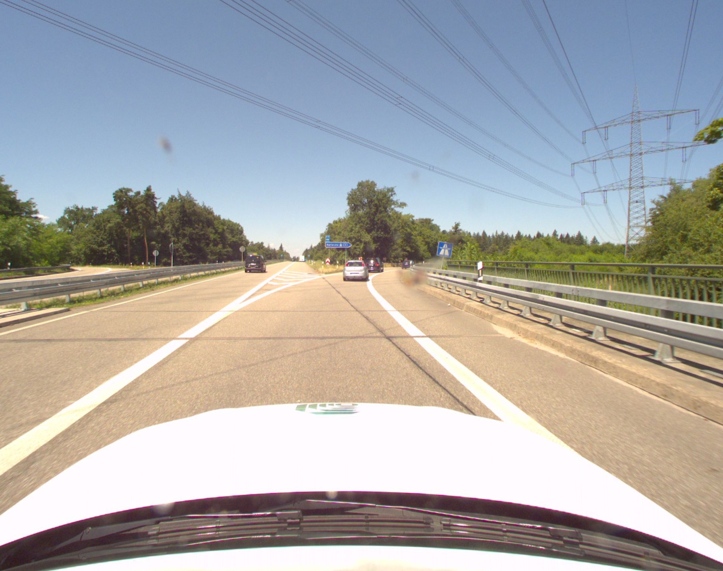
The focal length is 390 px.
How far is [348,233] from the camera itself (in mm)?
65784

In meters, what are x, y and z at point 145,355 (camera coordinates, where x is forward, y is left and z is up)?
(5.93, 3.48, -1.10)

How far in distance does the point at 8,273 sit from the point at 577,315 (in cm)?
4493

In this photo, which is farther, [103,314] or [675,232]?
[675,232]

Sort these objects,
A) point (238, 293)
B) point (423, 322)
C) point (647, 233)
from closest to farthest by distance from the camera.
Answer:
point (423, 322) < point (238, 293) < point (647, 233)

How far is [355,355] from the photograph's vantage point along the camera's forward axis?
620 cm

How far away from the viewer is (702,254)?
24.5 m

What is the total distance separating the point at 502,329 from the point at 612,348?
262 centimetres

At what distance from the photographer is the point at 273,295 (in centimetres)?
1593

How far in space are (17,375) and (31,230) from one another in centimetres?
5219

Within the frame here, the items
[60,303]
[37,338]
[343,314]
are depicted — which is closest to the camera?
[37,338]

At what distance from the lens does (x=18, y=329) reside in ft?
25.2

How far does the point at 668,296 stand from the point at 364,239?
62.0 metres

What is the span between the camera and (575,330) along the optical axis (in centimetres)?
757

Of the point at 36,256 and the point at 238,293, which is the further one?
the point at 36,256

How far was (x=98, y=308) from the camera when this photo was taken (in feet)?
36.9

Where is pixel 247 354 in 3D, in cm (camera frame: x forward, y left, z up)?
(608, 184, -108)

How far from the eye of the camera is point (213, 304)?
41.1 feet

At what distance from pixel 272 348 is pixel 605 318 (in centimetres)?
520

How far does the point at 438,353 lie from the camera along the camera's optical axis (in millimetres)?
6530

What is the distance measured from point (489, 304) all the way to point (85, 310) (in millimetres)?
11818

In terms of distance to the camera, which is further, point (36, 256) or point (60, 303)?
point (36, 256)

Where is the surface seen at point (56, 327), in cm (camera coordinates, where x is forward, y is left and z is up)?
(811, 692, -94)
